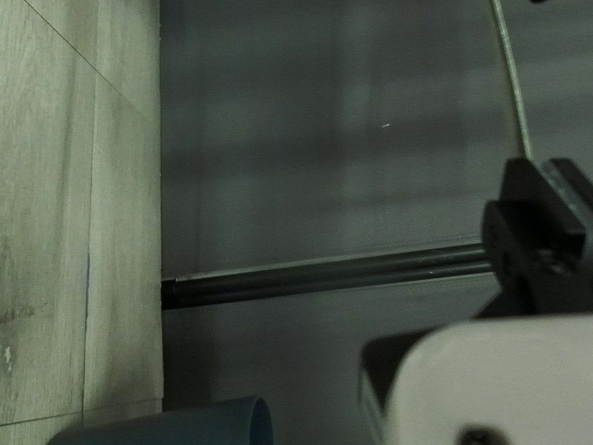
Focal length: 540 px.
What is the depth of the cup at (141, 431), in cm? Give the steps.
Real size ≈ 14.9 cm
Edge pixels: (66, 431), (271, 431)
Size in the image = 271 − 66 = 205 px
Depth = focal length × real size ÷ size in the image = 540 × 14.9 ÷ 205 = 39.2 cm
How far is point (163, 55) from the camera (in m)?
0.757
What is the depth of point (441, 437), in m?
0.069
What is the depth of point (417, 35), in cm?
73.1
